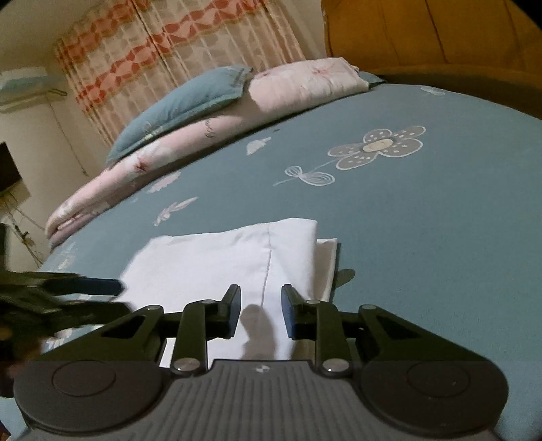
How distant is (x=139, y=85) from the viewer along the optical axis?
2063 mm

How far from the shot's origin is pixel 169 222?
460mm

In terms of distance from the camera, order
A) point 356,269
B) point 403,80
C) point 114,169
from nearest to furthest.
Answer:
point 356,269, point 403,80, point 114,169

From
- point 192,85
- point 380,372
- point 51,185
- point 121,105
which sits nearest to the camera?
point 380,372

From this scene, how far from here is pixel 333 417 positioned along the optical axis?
0.040 metres

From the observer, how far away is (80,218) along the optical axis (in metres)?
1.108

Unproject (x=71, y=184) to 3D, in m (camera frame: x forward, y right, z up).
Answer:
(2.068, -2.013, 0.526)

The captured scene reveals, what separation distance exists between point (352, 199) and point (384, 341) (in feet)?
0.676

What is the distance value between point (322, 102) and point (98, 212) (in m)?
1.143

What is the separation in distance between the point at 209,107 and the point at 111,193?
0.618 m

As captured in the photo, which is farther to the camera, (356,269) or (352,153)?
(352,153)

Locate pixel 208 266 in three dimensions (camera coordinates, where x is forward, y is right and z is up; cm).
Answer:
(20.2, -4.4, -2.7)

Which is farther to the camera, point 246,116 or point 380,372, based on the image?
point 246,116

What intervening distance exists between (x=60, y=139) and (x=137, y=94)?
1028 mm

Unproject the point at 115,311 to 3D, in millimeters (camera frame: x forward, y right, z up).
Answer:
(168, -116, -60)

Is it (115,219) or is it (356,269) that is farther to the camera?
(115,219)

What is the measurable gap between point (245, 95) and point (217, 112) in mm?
118

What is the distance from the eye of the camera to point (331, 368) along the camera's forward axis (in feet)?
0.185

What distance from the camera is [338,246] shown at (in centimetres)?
20.4

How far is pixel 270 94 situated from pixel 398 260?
32.00 inches

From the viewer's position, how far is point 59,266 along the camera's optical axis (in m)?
0.691

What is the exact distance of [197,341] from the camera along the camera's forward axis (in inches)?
2.72

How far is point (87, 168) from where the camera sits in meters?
2.338
